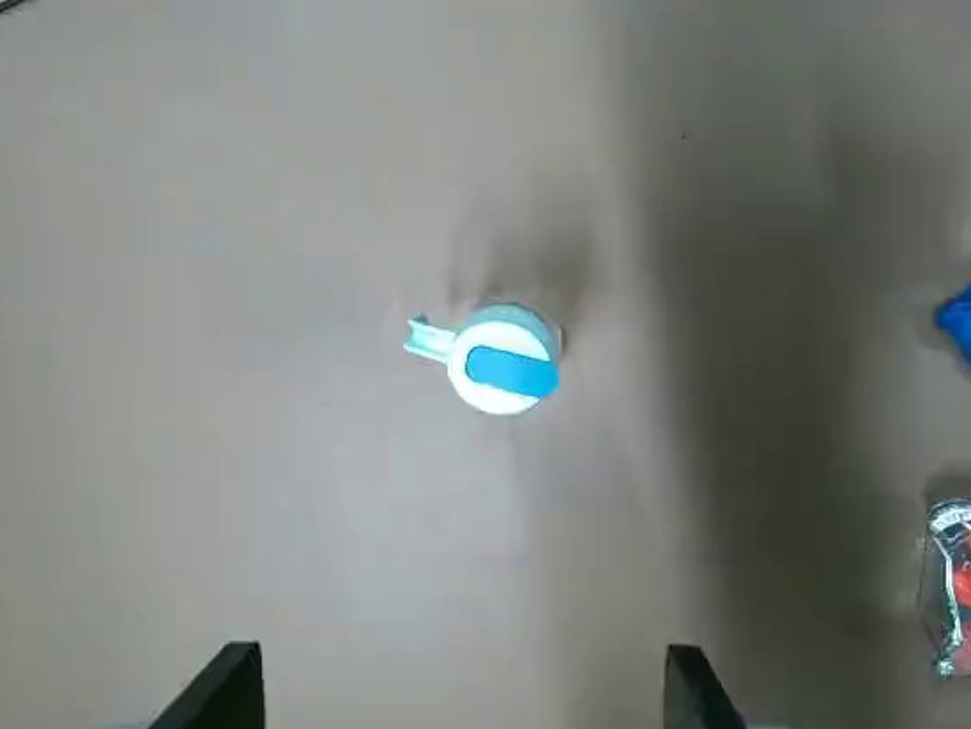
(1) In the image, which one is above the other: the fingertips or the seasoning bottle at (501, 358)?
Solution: the seasoning bottle at (501, 358)
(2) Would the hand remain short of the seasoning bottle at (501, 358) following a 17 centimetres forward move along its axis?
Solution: yes
